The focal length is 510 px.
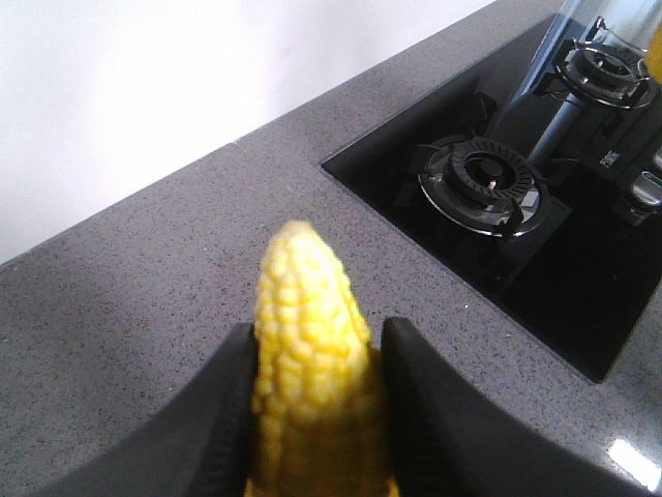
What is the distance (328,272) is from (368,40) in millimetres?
746

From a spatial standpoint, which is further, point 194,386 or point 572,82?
point 572,82

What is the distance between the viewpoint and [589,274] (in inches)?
24.90

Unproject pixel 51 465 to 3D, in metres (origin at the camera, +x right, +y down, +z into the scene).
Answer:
(-0.217, 0.194, 0.415)

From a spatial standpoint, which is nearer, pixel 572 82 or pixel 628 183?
pixel 628 183

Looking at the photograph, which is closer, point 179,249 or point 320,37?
point 179,249

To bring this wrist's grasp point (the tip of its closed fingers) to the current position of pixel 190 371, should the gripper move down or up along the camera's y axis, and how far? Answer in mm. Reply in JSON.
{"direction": "down", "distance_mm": 107}

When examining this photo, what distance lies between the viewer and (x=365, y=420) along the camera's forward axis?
0.250 ft

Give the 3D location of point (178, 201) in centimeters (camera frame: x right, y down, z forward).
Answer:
(-16.8, -2.8, 60.5)

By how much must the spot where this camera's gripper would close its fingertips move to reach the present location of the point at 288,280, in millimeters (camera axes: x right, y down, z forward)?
(-7, -19, -19)

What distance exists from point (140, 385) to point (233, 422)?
43.2 cm

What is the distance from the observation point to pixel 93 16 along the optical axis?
1.401ft

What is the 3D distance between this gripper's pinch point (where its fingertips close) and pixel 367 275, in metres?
0.467

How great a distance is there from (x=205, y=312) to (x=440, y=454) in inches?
18.70

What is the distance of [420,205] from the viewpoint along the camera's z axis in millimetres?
661

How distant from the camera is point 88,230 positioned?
0.559m

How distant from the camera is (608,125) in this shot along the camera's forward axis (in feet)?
2.760

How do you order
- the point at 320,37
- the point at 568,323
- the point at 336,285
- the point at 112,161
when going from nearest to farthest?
the point at 336,285, the point at 112,161, the point at 568,323, the point at 320,37

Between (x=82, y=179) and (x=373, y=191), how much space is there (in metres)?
0.343

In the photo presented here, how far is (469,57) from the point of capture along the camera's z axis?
0.907m

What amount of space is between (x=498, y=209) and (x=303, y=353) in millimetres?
600

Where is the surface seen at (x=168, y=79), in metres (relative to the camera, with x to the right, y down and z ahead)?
(-0.158, -0.151, 0.533)

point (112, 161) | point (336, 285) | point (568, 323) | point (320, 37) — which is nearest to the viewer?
point (336, 285)

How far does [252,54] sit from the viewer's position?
609 mm

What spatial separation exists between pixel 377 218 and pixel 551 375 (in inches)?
10.16

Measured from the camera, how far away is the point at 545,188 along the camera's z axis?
699 millimetres

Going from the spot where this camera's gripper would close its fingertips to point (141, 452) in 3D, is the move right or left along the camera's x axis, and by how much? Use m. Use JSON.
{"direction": "left", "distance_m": 0.024}
